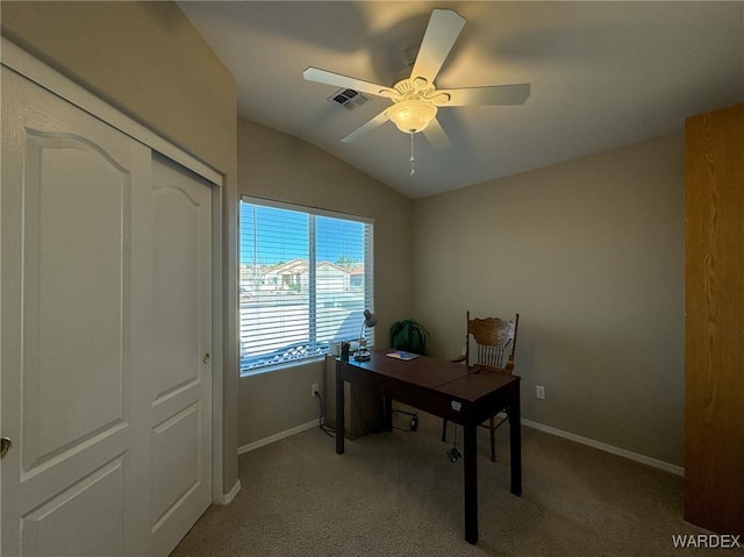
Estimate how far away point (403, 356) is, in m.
2.82
